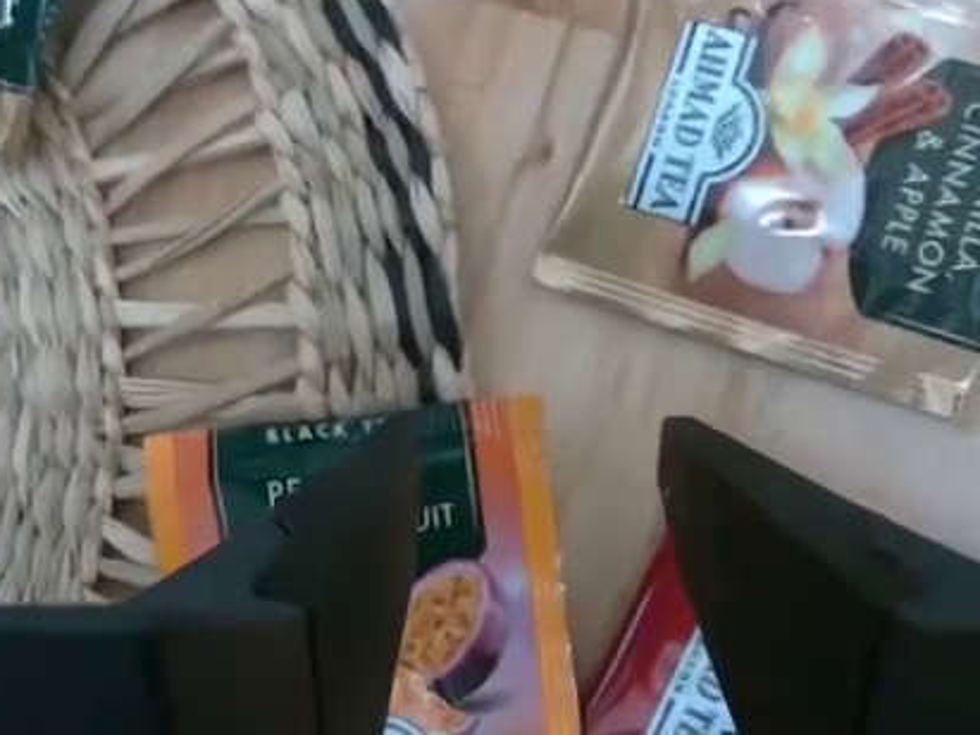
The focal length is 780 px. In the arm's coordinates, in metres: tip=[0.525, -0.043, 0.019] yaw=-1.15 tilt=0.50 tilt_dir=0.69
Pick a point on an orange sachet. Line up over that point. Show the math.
Orange sachet: at (463, 557)
Where the gripper would land: (547, 435)
Offset right in the image ≈ -0.013 m
Offset up in the image ≈ -0.020 m
Image right, in the arm's axes = (cos(yaw), sin(yaw)) = (cos(-1.15), sin(-1.15)) = (0.408, -0.913)
Image up, in the arm's axes = (-sin(yaw), cos(yaw)) = (0.913, 0.408)
Move = offset right * image right + offset up * image up = -0.013 * (0.408, -0.913) + (-0.020) * (0.913, 0.408) = (-0.024, 0.004) m
Goal = tip + move = (0.525, -0.043) + (-0.024, 0.004) = (0.501, -0.039) m
Distance to move = sqrt((-0.024)^2 + 0.004^2) = 0.024 m
Lined up already (within 0.02 m)? 0.024 >= 0.02, so no
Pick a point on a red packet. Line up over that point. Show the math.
Red packet: at (649, 664)
Where the gripper would land: (547, 435)
Offset right in the image ≈ 0.017 m
Offset up in the image ≈ -0.038 m
Image right, in the arm's axes = (cos(yaw), sin(yaw)) = (cos(-1.15), sin(-1.15)) = (0.408, -0.913)
Image up, in the arm's axes = (-sin(yaw), cos(yaw)) = (0.913, 0.408)
Move = offset right * image right + offset up * image up = 0.017 * (0.408, -0.913) + (-0.038) * (0.913, 0.408) = (-0.028, -0.031) m
Goal = tip + move = (0.525, -0.043) + (-0.028, -0.031) = (0.497, -0.074) m
Distance to move = sqrt((-0.028)^2 + (-0.031)^2) = 0.042 m
Lined up already (within 0.02 m)? 0.042 >= 0.02, so no
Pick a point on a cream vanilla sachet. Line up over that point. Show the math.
Cream vanilla sachet: at (842, 173)
Where the gripper would land: (547, 435)
Offset right in the image ≈ 0.049 m
Offset up in the image ≈ 0.043 m
Image right, in the arm's axes = (cos(yaw), sin(yaw)) = (cos(-1.15), sin(-1.15)) = (0.408, -0.913)
Image up, in the arm's axes = (-sin(yaw), cos(yaw)) = (0.913, 0.408)
Move = offset right * image right + offset up * image up = 0.049 * (0.408, -0.913) + 0.043 * (0.913, 0.408) = (0.059, -0.027) m
Goal = tip + move = (0.525, -0.043) + (0.059, -0.027) = (0.584, -0.070) m
Distance to move = sqrt(0.059^2 + (-0.027)^2) = 0.065 m
Lined up already (within 0.02 m)? 0.065 >= 0.02, so no
